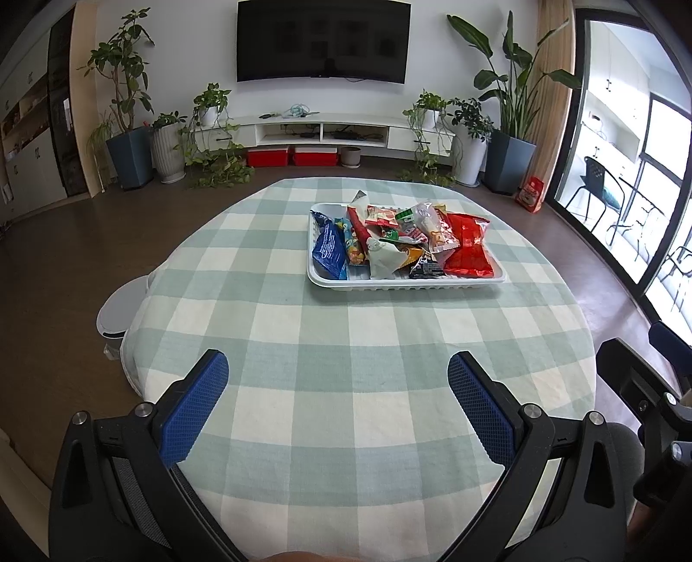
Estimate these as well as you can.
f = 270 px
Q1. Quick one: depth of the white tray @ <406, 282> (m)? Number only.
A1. 0.309

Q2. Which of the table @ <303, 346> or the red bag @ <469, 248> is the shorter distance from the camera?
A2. table

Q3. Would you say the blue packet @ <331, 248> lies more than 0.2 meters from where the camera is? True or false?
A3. True

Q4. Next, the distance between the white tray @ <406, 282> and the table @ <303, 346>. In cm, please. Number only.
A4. 13.8

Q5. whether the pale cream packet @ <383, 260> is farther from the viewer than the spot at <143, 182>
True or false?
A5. False

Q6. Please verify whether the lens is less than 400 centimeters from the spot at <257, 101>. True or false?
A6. True

